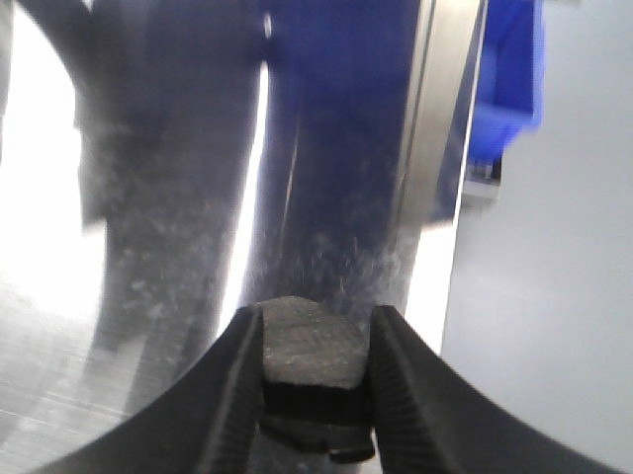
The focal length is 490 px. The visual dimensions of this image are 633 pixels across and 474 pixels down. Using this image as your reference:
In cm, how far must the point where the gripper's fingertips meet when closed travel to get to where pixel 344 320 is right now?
1.0

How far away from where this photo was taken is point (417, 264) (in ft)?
1.15

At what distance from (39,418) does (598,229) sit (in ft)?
3.87

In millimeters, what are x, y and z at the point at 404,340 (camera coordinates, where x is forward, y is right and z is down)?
(100, 18, 24)

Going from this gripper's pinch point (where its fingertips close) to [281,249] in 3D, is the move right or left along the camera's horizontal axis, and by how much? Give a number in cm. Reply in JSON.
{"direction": "left", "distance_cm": 2.7}

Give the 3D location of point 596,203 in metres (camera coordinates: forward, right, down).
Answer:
(1.176, 0.662, -0.040)

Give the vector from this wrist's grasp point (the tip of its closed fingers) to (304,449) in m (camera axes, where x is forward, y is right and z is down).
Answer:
(0.057, -0.005, 0.052)

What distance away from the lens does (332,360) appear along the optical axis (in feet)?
0.36

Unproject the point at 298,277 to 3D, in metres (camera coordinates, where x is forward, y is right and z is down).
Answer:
(0.351, -0.014, 0.041)

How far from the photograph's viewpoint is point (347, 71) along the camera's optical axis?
430mm

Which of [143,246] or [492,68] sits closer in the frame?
[143,246]

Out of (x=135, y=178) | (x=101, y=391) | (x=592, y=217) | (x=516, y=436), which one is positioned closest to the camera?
(x=516, y=436)

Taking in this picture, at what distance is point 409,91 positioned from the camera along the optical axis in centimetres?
41.5

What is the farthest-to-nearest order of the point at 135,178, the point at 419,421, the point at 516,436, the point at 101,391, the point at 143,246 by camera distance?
the point at 135,178
the point at 143,246
the point at 101,391
the point at 419,421
the point at 516,436

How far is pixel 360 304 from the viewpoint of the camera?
0.34 metres

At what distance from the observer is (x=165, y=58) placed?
17.85 inches

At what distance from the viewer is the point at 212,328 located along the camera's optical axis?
34.0cm

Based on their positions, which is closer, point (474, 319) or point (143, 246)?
point (143, 246)

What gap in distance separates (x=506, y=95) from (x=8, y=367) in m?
1.00

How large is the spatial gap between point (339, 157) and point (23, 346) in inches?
10.52

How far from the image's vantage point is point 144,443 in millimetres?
65

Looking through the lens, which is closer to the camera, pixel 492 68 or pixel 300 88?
pixel 300 88

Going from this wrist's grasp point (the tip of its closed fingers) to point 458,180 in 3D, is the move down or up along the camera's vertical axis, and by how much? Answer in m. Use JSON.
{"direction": "up", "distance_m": 0.061}

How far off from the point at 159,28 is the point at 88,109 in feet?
0.35

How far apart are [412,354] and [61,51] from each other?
0.49 meters

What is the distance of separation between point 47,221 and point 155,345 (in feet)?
0.46

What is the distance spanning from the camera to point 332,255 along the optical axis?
35.7cm
